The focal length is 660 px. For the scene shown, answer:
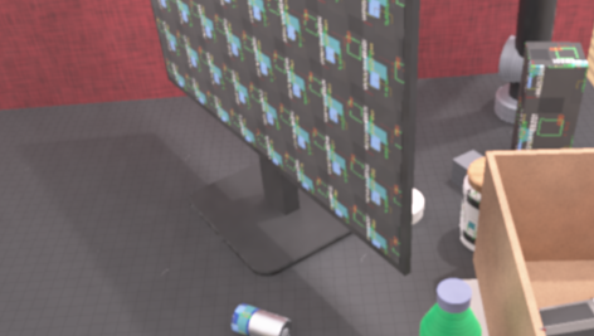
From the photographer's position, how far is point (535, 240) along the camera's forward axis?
31.75 inches

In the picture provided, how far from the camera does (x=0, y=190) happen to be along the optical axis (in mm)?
1052

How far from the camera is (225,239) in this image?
35.47 inches

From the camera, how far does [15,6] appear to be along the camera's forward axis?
1146mm

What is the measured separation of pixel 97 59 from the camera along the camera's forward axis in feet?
3.950

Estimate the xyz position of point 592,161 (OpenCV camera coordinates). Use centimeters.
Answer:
(33.0, -0.7, 73.2)

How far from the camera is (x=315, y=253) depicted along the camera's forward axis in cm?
87.3

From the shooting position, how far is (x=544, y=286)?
79.2cm

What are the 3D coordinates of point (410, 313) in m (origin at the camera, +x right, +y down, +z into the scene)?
(0.136, 0.174, 0.779)

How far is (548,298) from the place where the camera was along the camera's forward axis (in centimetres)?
77.5

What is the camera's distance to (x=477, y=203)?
80.3cm

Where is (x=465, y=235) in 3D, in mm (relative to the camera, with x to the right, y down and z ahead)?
(218, 88, 851)
